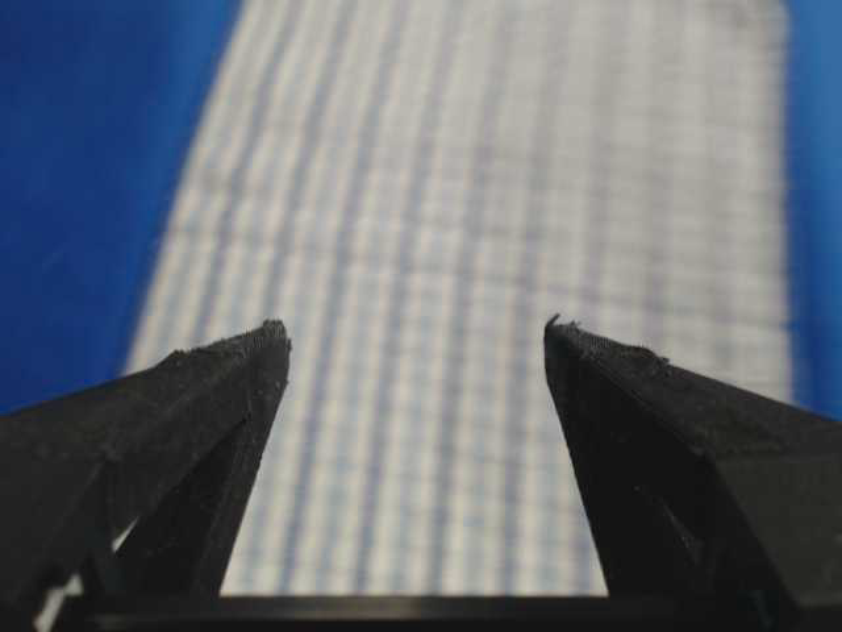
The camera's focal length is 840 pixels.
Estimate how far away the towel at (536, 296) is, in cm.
34.6
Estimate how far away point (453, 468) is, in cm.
31.2
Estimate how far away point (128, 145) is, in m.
0.39
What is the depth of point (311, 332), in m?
0.34
